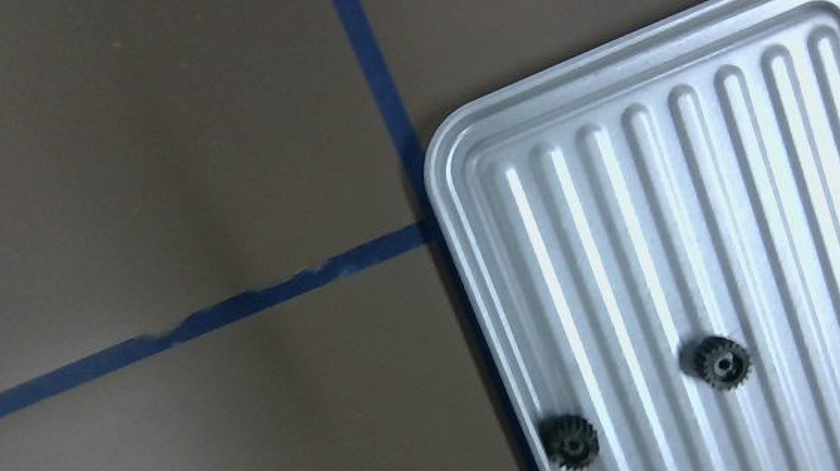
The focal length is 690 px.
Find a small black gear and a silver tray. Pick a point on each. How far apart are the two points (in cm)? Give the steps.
Small black gear: at (570, 440), depth ≈ 30.1 cm
Silver tray: at (712, 175), depth ≈ 29.1 cm
Gap across the image ≈ 12.8 cm
Depth gap = 30.1 - 29.1 = 1.0 cm
Total distance = sqrt(gap across the image^2 + depth gap^2) = sqrt(12.8^2 + 1.0^2) = 12.8 cm
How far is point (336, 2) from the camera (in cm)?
27.4
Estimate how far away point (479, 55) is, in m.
0.279
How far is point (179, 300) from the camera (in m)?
0.294
